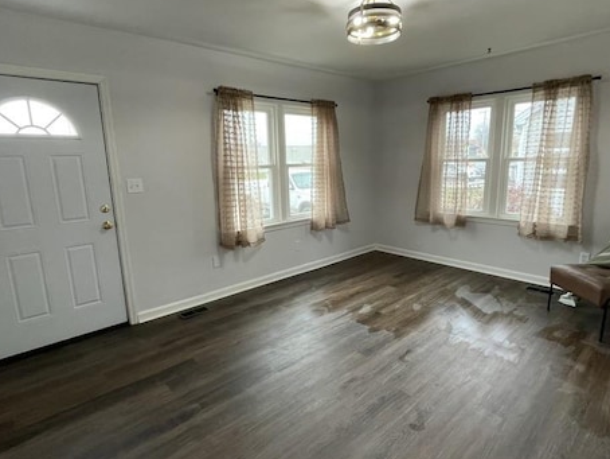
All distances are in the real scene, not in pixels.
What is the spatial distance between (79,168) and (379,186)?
3759 millimetres

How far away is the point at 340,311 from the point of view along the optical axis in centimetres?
329

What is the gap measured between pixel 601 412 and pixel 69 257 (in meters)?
3.69

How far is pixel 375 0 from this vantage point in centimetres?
230

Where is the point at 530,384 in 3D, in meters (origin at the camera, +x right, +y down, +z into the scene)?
(1.40, 0.96, 2.17)

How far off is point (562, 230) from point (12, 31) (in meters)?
4.84

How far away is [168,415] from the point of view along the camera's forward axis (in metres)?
2.02

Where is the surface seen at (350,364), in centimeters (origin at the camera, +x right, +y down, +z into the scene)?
(32, 94, 245)

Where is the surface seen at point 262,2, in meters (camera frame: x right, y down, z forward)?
(-0.28, -1.53, 2.38)

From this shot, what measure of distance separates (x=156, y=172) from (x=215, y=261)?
105 cm

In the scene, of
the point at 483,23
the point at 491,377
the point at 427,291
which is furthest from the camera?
the point at 427,291

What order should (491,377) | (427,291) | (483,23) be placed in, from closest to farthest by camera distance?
(491,377)
(483,23)
(427,291)

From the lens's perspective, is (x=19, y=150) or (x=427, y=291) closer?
(x=19, y=150)

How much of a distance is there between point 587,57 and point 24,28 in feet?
15.1

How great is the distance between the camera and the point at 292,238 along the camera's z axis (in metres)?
4.32

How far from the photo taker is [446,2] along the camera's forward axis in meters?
2.40

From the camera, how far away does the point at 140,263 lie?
3.16 metres

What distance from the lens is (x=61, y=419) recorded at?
2026 mm

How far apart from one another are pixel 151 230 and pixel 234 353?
1.36 meters

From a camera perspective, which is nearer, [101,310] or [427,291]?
[101,310]

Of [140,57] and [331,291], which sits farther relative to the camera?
[331,291]

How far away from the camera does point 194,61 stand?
3.23m

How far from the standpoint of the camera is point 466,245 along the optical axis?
14.3 feet
